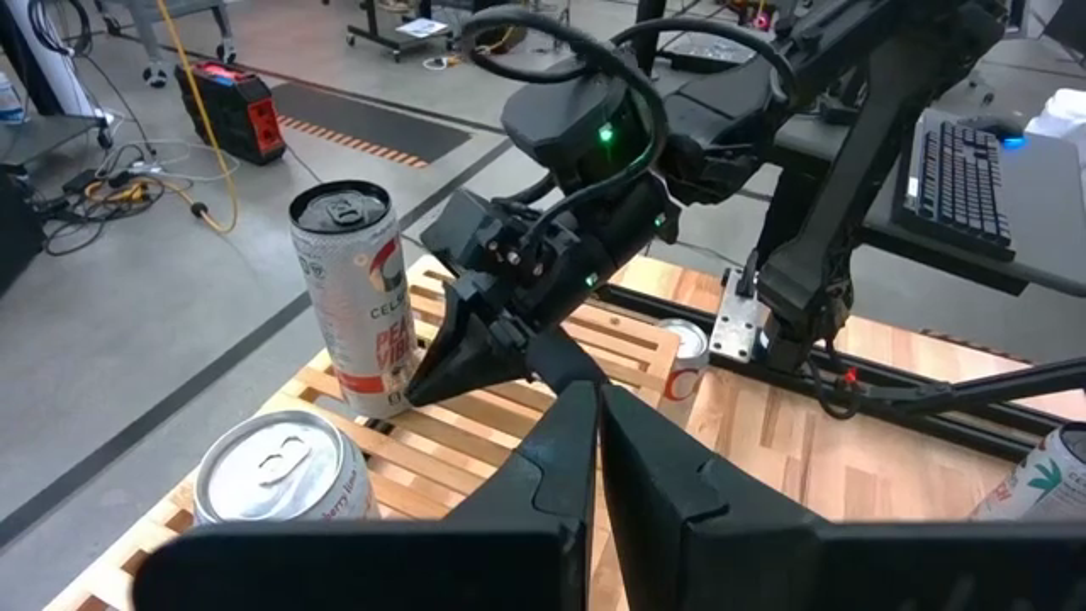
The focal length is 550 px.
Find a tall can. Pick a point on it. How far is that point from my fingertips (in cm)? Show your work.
Where the fingertips would meet: pixel (598, 406), depth: about 11.0 cm
Tall can: pixel (345, 228), depth: about 28.9 cm
Ahead = object depth - fingertip depth = 28.9 - 11.0 = 17.9 cm
Right of the fingertips: about -11.7 cm
Down from the fingertips: about -6.2 cm
Distance = sqrt(ahead^2 + right^2 + down^2) = sqrt(17.9^2 + (-11.7)^2 + (-6.2)^2) = 22.3 cm
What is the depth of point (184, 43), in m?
3.920
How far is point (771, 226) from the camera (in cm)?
90.6
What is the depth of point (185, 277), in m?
2.075
